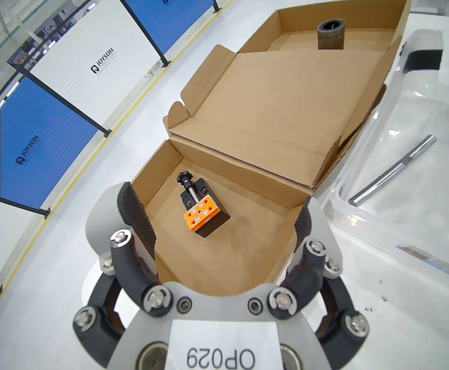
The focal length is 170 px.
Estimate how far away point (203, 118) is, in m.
0.366
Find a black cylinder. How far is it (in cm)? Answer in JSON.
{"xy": [330, 34], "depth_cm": 30.0}
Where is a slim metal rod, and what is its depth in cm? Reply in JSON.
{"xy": [393, 170], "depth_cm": 21.1}
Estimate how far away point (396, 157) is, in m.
0.220
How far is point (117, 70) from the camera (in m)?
2.091
